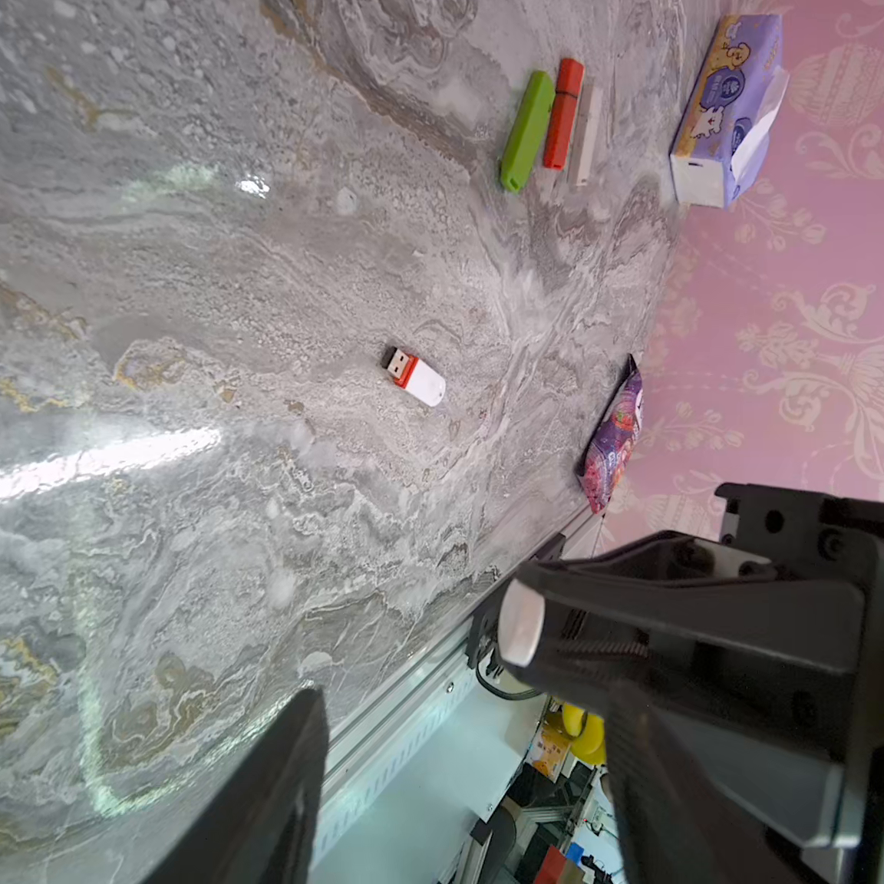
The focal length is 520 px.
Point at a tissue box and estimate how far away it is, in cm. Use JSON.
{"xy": [731, 110], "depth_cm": 48.3}
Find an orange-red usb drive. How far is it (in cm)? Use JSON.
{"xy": [568, 84], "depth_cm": 30.4}
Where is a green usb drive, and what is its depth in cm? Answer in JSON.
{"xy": [527, 139], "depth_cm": 28.6}
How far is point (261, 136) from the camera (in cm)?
17.1
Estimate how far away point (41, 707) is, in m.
0.174
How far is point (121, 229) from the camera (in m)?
0.146
